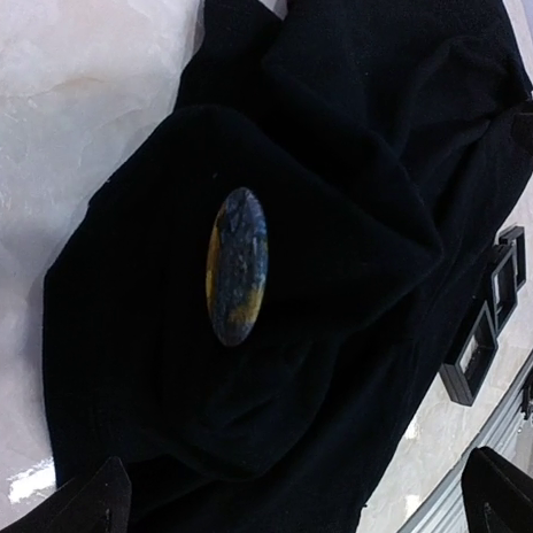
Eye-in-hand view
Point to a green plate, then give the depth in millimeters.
There isn't a green plate in this view.
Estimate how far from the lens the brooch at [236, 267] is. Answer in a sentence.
Looking through the camera, the brooch at [236, 267] is about 103 millimeters away.
